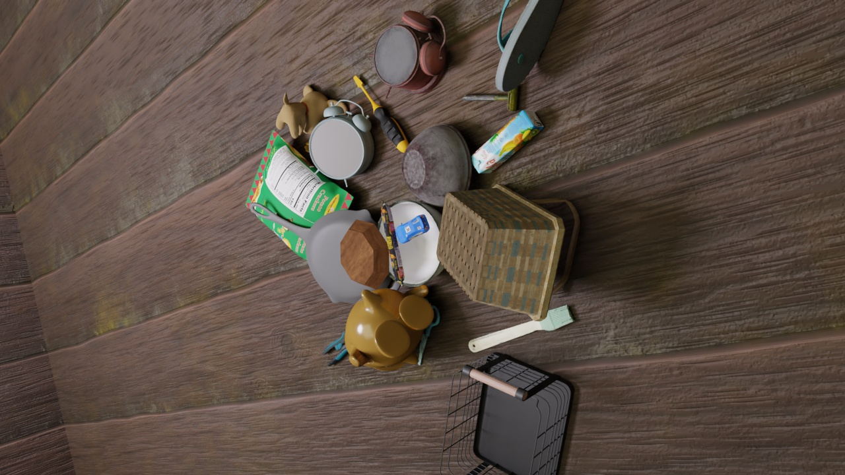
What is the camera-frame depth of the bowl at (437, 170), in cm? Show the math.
Opposite edges: (439, 124), (439, 207)
Real size across the line of sight ≈ 14.0 cm
Size in the image = 207 − 124 = 83 px
Focal length ≈ 610 px
Distance from the camera = focal length × real size ÷ size in the image = 610 × 14.0 ÷ 83 = 102.9 cm
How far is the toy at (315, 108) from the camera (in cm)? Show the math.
Opposite edges: (275, 126), (348, 109)
Real size across the line of sight ≈ 14.8 cm
Size in the image = √((348 − 275)² + (126 − 109)²) = 75 px
Distance from the camera = focal length × real size ÷ size in the image = 610 × 14.8 ÷ 75 = 120.4 cm
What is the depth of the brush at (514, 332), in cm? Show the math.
Opposite edges: (470, 350), (570, 312)
Real size across the line of sight ≈ 18.1 cm
Size in the image = √((570 − 470)² + (350 − 312)²) = 107 px
Distance from the camera = focal length × real size ÷ size in the image = 610 × 18.1 ÷ 107 = 103.2 cm
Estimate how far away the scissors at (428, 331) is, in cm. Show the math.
Opposite edges: (437, 308), (418, 365)
Real size across the line of sight ≈ 11.4 cm
Size in the image = √((437 − 418)² + (365 − 308)²) = 60 px
Distance from the camera = focal length × real size ÷ size in the image = 610 × 11.4 ÷ 60 = 115.9 cm
